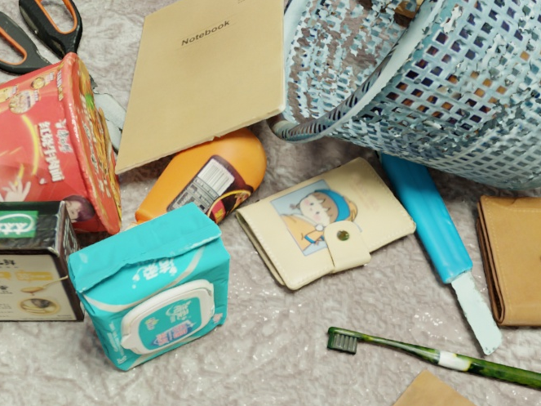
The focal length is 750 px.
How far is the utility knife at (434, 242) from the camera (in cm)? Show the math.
Edges: (396, 157), (495, 350)
Actual span across the view ~ 16.6 cm
Apparent span = sqrt((495 - 396)**2 + (350 - 157)**2) = 217 px
Depth = focal length * actual span / apparent span = 750 * 16.6 / 217 = 57.4 cm
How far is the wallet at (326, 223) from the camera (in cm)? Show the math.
Edges: (259, 255), (394, 196)
Actual span across the view ~ 11.4 cm
Apparent span = sqrt((394 - 259)**2 + (255 - 196)**2) = 147 px
Depth = focal length * actual span / apparent span = 750 * 11.4 / 147 = 58.2 cm
